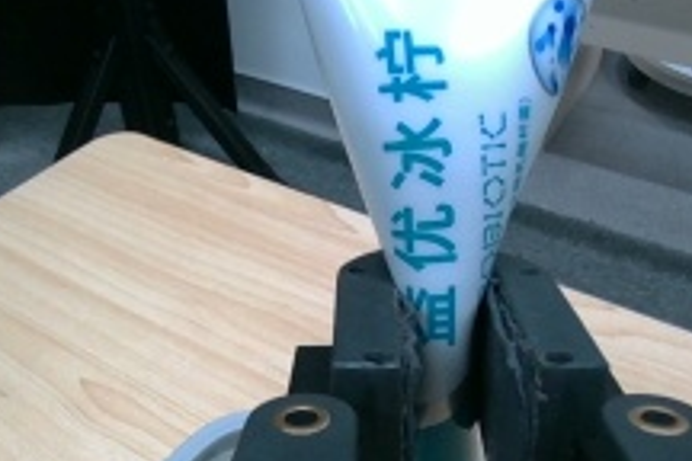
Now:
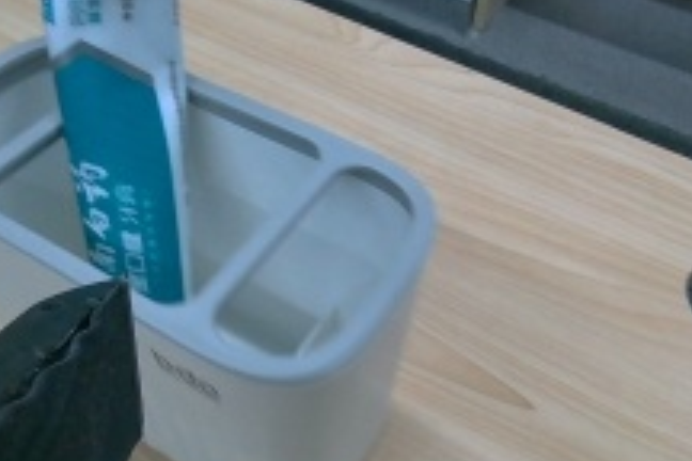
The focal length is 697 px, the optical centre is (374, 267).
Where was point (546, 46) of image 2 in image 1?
[589, 189]
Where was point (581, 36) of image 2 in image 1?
[623, 177]
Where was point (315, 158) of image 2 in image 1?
out of view
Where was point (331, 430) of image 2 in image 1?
out of view
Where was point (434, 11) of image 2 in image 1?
hidden
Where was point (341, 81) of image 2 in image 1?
hidden
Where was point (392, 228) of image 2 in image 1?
out of view
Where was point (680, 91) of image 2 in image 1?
out of view
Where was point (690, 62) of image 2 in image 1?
out of view
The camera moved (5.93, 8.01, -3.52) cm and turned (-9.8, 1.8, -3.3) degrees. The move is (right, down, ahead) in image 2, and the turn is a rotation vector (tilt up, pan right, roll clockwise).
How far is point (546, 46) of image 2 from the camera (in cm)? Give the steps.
Same point in image 1: (589, 189)
Lens distortion: small
Corrected for the turn = (589, 189) rotated by (9.8, -1.8, 3.3) degrees = (580, 79)
Shift in x = 580 − 546 = 34 px
Pixels from centre = 580 − 374 = 206 px
Depth = (focal length × move right − pixels from centre × move ahead) ÷ shift = (697 × 5.93 − 206 × (-3.52)) ÷ 34 = (4133.21 − (-725.12)) ÷ 34 = 4858.33 ÷ 34 = 142.9 cm
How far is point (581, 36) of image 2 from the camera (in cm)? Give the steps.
Same point in image 1: (623, 177)
Lens distortion: small
Corrected for the turn = (623, 177) rotated by (9.8, -1.8, 3.3) degrees = (615, 68)
Shift in x = 615 − 581 = 34 px
Pixels from centre = 615 − 374 = 241 px
Depth = (focal length × move right − pixels from centre × move ahead) ÷ shift = (697 × 5.93 − 241 × (-3.52)) ÷ 34 = (4133.21 − (-848.32)) ÷ 34 = 4981.53 ÷ 34 = 146.5 cm
